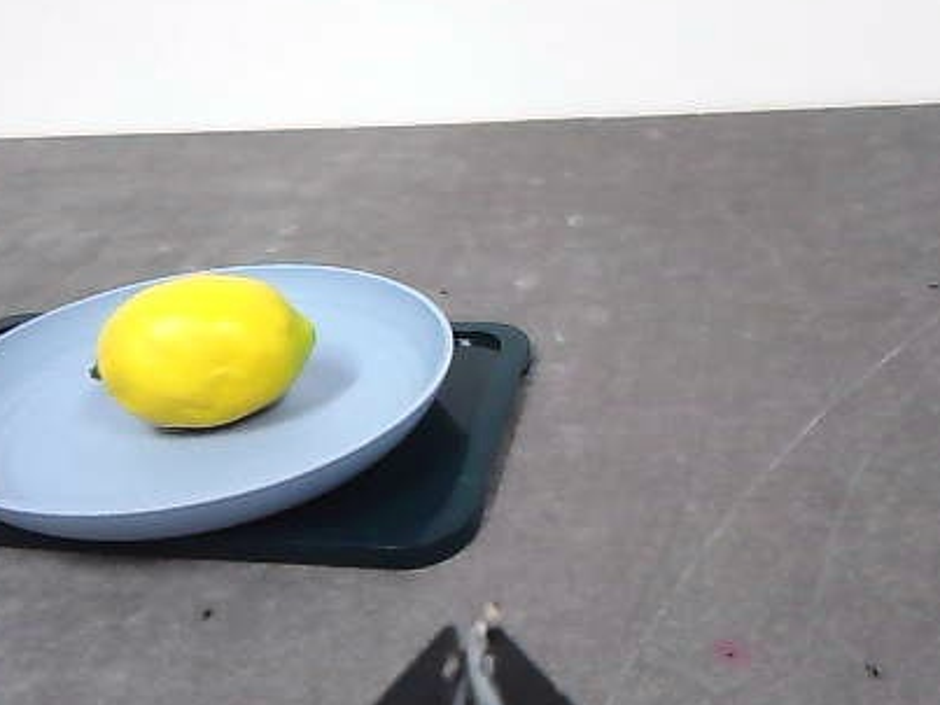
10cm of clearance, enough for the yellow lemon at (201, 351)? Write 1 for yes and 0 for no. 1
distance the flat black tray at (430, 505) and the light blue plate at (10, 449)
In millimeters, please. approximately 171mm
